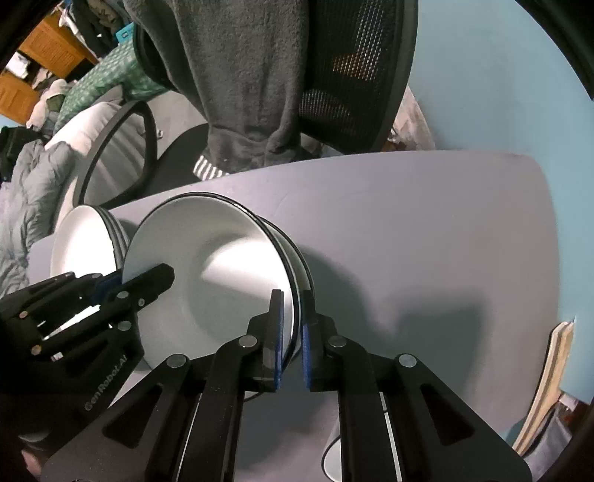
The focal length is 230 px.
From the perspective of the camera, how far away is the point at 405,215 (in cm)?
18.8

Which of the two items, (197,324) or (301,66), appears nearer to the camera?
(197,324)

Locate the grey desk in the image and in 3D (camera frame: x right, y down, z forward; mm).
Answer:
[427, 230], at (129, -8, 184)

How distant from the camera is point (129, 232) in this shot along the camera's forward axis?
8.60 inches

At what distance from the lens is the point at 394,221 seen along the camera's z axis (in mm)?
189

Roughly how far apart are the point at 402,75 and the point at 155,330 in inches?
11.44

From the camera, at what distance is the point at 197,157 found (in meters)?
0.455

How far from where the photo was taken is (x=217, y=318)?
0.167 m

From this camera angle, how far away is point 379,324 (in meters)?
0.182

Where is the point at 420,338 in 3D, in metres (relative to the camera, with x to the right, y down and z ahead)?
(0.125, 0.093, 0.175)

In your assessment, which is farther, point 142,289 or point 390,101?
point 390,101

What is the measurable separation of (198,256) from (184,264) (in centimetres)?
1.3

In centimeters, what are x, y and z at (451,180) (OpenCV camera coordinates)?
(16.7, -6.0, 18.4)

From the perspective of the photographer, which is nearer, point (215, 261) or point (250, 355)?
point (250, 355)

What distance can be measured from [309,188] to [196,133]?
0.406 m

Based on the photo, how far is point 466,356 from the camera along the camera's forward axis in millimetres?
163

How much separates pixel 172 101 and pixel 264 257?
1.381 m

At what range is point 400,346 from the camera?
17.7 centimetres
